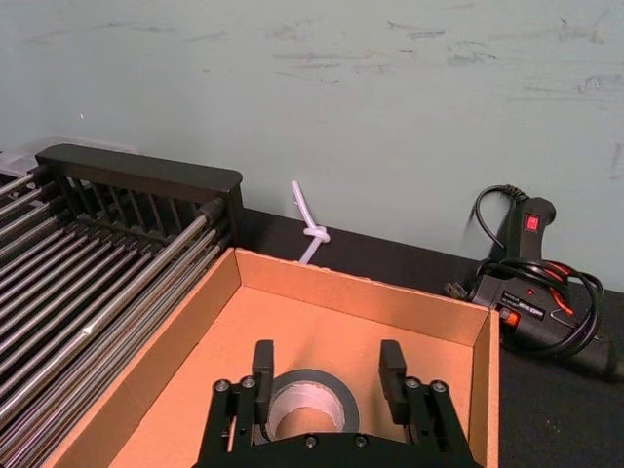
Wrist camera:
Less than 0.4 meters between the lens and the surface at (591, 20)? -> yes
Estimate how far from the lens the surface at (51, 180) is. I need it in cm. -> Its depth is about 36.7 centimeters.
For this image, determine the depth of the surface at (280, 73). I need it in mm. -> The camera is 330 millimeters from the surface at (280, 73).
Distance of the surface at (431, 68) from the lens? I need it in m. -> Around 0.282 meters.
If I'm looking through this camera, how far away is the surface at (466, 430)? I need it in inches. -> Its depth is about 9.0 inches.
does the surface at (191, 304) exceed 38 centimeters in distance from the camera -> no
